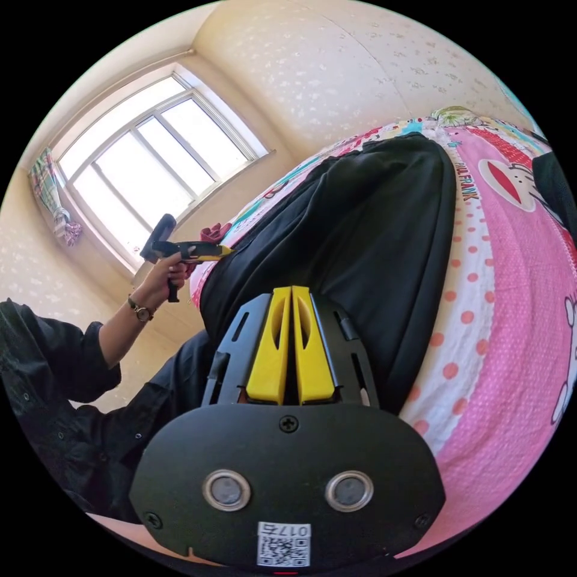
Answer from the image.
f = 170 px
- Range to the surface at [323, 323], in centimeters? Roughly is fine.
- 9 cm
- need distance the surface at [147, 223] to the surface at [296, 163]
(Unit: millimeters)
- 1666 mm
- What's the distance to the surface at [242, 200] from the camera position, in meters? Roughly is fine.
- 1.39 m
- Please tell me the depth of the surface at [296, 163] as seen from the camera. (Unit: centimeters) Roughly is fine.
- 155 cm
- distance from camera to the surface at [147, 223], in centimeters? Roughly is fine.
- 115 cm
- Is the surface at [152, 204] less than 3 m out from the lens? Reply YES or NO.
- YES
